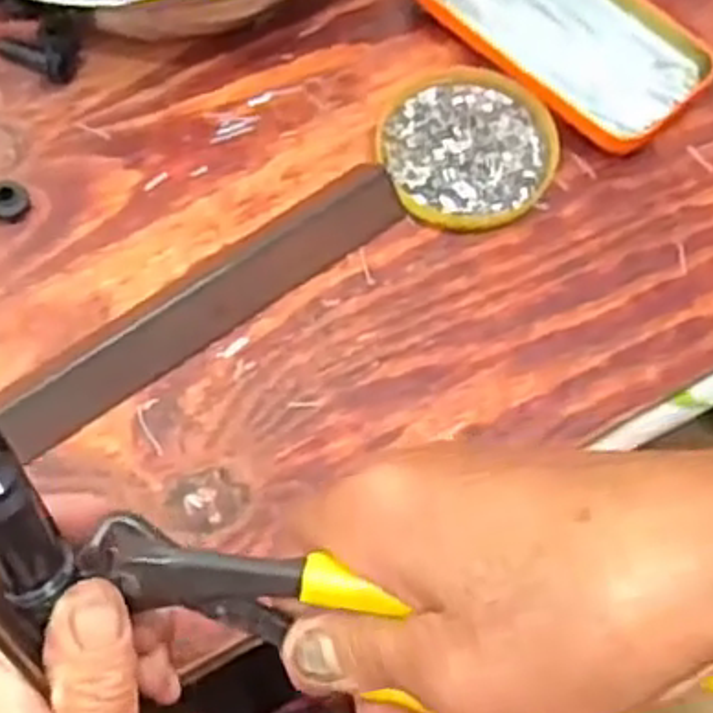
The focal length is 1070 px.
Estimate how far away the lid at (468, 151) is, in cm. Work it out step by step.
Endpoints: (375, 151), (561, 151)
Physical size ~ 8.8 cm
Apparent size = 561 - 375 = 186 px
Distance = focal length * physical size / apparent size = 1070 * 8.8 / 186 = 50.6 cm
